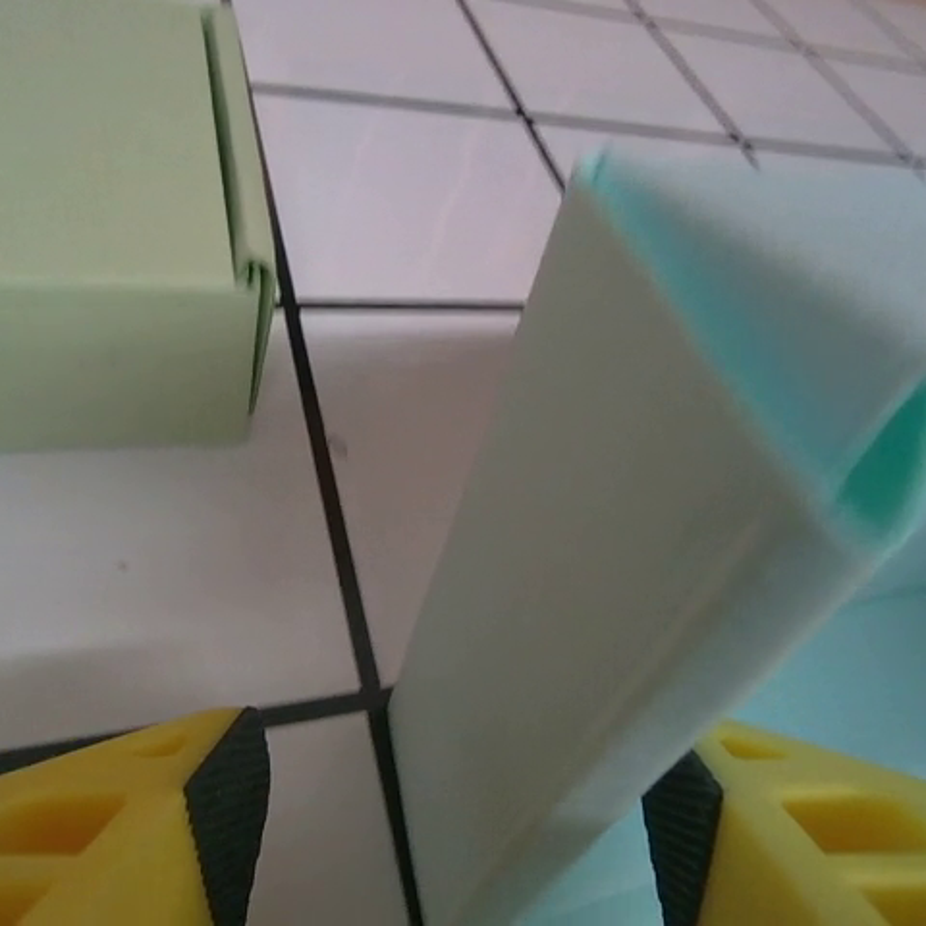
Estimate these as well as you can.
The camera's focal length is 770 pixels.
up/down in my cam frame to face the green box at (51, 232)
Up

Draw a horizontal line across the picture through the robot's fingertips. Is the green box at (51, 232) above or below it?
Above

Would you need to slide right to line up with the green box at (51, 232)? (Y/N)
N

